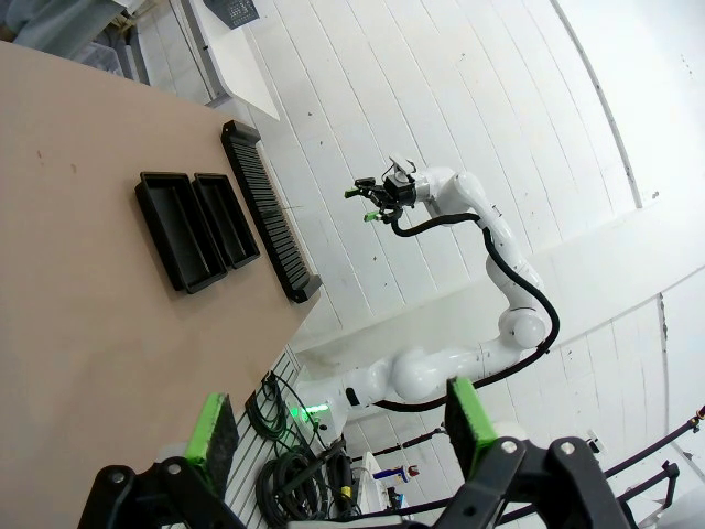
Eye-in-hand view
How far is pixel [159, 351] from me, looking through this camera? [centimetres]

46 cm

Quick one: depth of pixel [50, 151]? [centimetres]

36 cm

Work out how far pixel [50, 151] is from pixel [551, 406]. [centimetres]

268 cm

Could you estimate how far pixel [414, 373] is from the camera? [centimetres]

100 cm

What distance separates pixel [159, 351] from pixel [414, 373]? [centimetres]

70 cm

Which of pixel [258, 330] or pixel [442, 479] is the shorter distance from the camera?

pixel [258, 330]

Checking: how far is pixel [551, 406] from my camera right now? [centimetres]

222 cm

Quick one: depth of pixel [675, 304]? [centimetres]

200 cm

